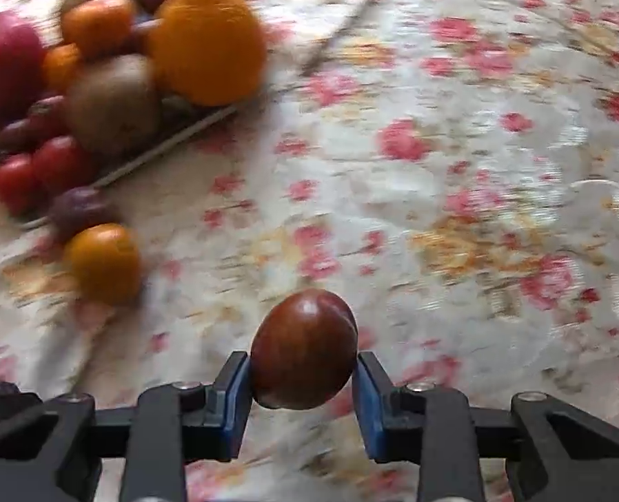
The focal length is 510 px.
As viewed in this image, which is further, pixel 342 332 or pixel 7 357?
pixel 7 357

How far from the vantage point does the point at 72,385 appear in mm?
222

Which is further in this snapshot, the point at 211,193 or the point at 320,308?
the point at 211,193

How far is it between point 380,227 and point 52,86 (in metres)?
0.213

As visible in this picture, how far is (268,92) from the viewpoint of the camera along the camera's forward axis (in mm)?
274

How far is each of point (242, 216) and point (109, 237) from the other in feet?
0.207

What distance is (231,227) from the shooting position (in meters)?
0.239

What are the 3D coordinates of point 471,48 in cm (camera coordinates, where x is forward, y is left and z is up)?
(25.9, -8.9, 11.1)

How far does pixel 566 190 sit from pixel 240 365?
17.0 cm

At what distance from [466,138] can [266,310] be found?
12.3cm

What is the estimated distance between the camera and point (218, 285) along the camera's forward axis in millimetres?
228

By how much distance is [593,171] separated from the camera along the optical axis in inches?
8.44

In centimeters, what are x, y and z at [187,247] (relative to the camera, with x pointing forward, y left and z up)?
(24.1, 5.8, 0.2)

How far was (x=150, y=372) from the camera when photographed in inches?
8.65

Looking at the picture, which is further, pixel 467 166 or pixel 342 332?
pixel 467 166

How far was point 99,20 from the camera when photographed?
248 millimetres

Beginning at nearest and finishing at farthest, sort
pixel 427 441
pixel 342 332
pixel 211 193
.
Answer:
pixel 427 441 < pixel 342 332 < pixel 211 193

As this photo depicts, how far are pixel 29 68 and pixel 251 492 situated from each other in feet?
0.870

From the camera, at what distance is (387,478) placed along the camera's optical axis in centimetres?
18.2

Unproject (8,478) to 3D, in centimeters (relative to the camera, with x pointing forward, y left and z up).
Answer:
(5.7, 4.1, -3.2)

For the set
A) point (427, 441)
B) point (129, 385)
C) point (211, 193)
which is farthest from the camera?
point (211, 193)

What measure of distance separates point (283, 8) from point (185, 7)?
9.2 centimetres

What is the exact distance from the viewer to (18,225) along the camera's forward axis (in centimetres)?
26.0
